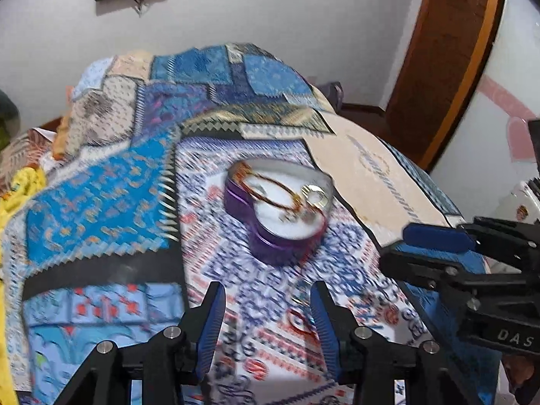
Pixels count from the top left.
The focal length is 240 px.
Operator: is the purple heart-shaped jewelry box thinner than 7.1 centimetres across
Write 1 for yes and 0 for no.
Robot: 0
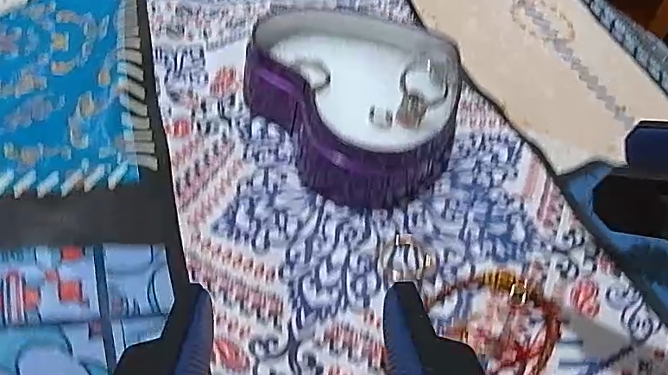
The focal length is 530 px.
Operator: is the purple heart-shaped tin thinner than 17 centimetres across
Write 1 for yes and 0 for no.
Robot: 1
